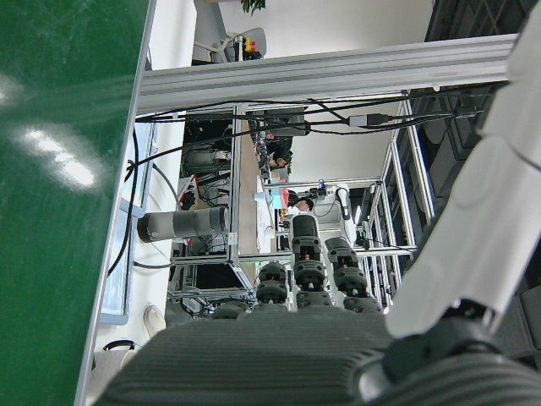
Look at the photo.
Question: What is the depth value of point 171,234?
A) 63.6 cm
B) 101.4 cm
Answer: B) 101.4 cm

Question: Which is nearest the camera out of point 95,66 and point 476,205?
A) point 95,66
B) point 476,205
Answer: B) point 476,205

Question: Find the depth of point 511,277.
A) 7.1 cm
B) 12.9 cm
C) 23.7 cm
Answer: A) 7.1 cm

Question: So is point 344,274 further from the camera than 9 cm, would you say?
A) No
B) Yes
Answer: B) Yes

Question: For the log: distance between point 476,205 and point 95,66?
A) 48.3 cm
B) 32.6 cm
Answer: B) 32.6 cm

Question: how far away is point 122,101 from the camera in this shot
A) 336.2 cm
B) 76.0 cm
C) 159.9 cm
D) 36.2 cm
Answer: D) 36.2 cm

